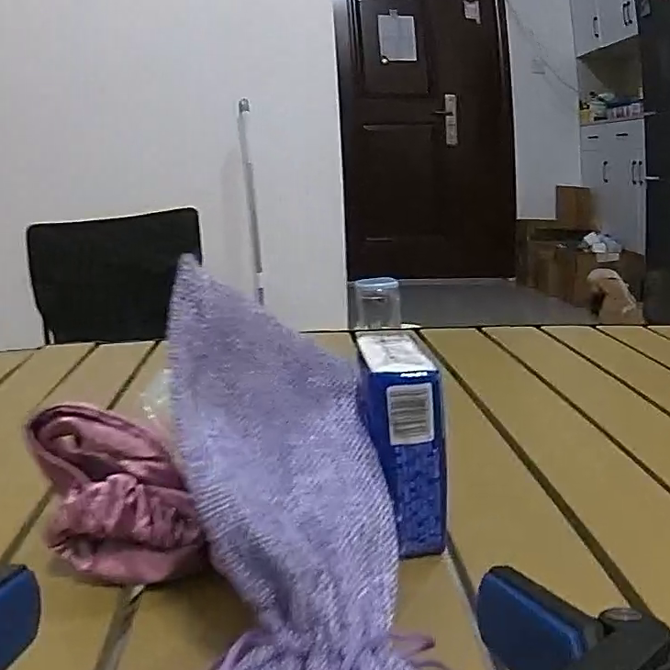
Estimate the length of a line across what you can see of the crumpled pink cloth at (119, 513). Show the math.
True span ≈ 6.6 cm
Opposite edges: (100, 409), (133, 586)
Span in the image = √((133 − 100)² + (586 − 409)²) = 180 px
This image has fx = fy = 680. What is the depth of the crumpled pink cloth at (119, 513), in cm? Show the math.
Distance = focal length × true span / span in the image = 680 × 6.6 / 180 = 24.9 cm
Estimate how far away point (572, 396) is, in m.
0.419
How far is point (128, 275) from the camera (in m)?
1.327
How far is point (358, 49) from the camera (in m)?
3.657
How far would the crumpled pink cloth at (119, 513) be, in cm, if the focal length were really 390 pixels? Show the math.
Distance = focal length × true span / span in the image = 390 × 6.6 / 180 = 14.3 cm
